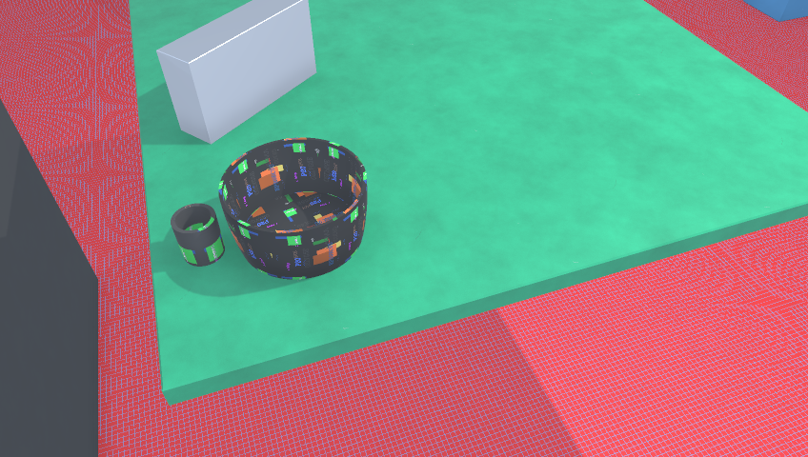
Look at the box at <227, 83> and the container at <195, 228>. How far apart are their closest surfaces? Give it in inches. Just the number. 7
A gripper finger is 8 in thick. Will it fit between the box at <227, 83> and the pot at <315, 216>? no
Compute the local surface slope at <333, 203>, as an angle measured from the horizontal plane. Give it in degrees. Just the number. 0
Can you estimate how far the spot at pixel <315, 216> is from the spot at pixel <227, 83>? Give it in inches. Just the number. 10
